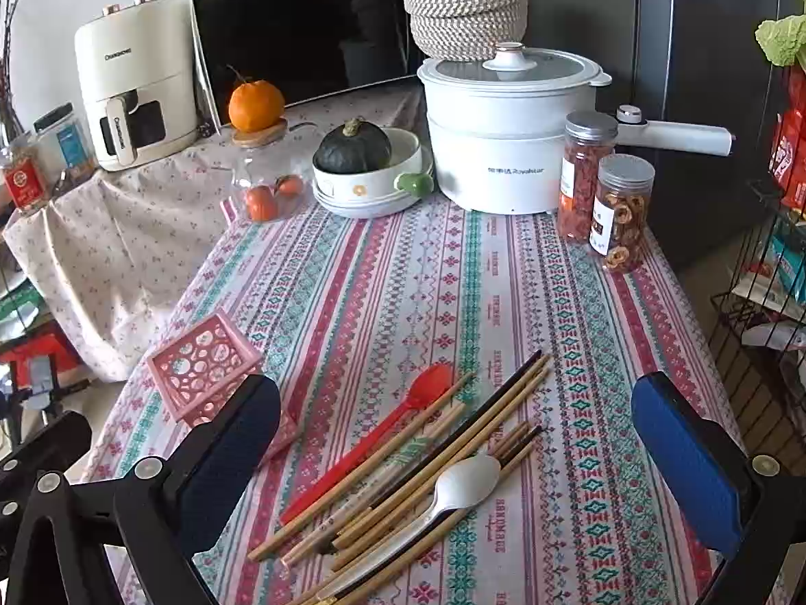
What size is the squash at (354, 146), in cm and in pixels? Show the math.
Physical span ≈ 9.5 cm
Endpoints: (319, 146), (391, 146)
Apparent span = 391 - 319 = 72 px
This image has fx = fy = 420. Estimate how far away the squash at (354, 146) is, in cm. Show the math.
Depth = focal length × physical span / apparent span = 420 × 9.5 / 72 = 55.4 cm
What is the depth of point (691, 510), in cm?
7.0
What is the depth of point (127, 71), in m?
0.49
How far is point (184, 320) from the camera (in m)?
0.41
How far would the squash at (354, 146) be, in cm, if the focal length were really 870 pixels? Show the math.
Depth = focal length × physical span / apparent span = 870 × 9.5 / 72 = 114.8 cm
